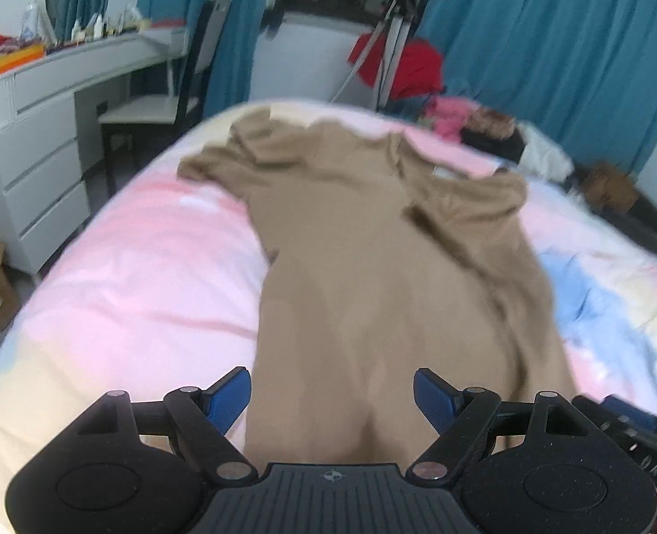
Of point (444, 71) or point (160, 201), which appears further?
point (444, 71)

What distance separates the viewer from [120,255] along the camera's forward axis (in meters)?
0.267

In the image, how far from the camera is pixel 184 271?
26.8 centimetres

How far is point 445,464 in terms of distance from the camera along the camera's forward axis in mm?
60

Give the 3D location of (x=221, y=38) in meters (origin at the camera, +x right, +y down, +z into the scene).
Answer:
(-0.527, -1.149, 1.334)

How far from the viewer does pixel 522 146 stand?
115.6 centimetres

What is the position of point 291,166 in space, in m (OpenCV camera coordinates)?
(-0.047, -0.127, 0.407)

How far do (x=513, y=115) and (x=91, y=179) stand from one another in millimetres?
2253

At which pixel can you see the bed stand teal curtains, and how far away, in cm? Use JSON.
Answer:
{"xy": [554, 56], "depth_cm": 119.7}

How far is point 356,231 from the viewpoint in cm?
34.9

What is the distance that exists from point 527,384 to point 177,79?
1.863 meters

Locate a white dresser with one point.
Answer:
[30, 159]

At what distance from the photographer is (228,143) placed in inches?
16.39

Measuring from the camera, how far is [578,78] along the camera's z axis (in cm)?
122.3

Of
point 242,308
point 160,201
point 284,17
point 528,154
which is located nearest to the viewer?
point 242,308

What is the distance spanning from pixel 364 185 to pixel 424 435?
31.0 cm

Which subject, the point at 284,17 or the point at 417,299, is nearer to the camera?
the point at 417,299

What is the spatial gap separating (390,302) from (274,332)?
102 millimetres

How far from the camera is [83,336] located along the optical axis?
20.0 cm
